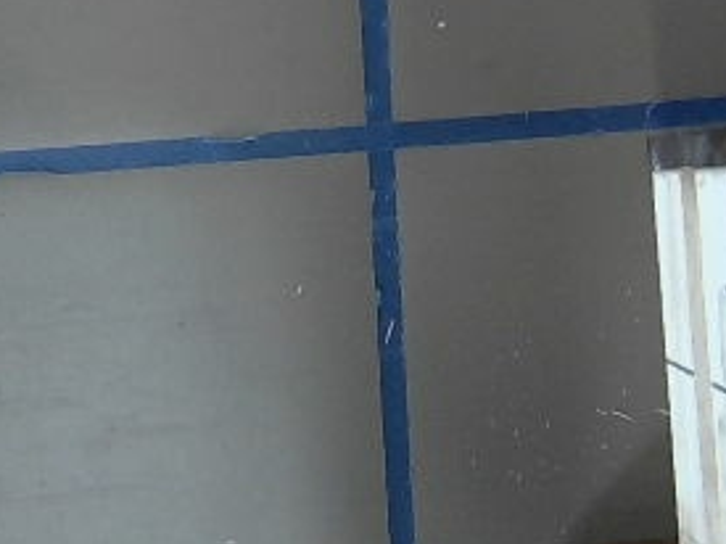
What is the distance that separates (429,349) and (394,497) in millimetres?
59

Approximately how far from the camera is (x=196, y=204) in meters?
0.45

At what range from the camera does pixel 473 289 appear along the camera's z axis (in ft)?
1.52

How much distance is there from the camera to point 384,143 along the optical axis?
0.45m

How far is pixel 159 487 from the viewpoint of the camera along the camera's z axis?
46.6 centimetres

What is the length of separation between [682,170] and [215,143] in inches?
7.16

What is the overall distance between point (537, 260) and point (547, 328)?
0.03 m

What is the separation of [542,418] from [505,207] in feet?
0.27

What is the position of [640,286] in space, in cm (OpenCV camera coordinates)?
(10.2, 0.5, 46.8)

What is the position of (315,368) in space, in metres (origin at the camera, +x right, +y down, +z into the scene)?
(-0.018, 0.036, 0.464)

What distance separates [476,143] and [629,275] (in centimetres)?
7.6

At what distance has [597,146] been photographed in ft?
1.50

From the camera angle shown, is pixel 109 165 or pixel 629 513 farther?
pixel 629 513

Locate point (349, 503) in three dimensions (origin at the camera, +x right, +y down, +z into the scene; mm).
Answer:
(-5, 88, 473)

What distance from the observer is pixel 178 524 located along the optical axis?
46.9 cm

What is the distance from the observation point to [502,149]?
0.46m

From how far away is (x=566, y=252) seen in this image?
18.27 inches

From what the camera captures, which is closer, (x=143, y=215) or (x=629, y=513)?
(x=143, y=215)

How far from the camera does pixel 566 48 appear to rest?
45.2 cm

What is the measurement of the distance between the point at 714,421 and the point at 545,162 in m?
0.15
